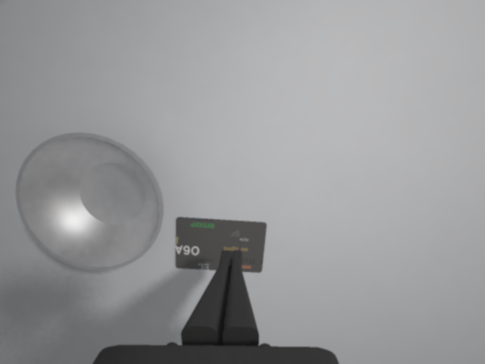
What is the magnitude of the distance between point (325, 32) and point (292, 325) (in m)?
0.280

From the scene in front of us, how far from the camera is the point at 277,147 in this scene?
0.205 m

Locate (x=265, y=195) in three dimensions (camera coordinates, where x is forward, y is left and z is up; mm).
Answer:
(215, -21, -12)

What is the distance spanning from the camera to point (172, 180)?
0.690ft

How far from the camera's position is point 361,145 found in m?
0.206

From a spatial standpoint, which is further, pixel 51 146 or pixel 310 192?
pixel 310 192

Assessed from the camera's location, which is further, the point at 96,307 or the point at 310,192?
the point at 96,307

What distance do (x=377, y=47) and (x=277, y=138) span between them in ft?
0.351

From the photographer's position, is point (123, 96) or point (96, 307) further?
point (96, 307)

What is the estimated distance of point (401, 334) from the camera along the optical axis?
0.253 meters

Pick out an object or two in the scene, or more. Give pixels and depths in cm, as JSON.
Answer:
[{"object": "bowl", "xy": [89, 201], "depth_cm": 20.9}, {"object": "card", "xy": [215, 237], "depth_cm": 22.3}]

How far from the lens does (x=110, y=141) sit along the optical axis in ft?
0.546

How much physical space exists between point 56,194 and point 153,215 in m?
0.083

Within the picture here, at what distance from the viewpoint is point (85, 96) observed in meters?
0.193

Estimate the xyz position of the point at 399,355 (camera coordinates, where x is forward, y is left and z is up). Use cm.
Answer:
(26.0, -17.6, -19.4)

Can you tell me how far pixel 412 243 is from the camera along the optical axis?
0.750 ft

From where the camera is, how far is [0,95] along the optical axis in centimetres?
19.1

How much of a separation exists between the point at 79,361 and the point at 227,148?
284mm
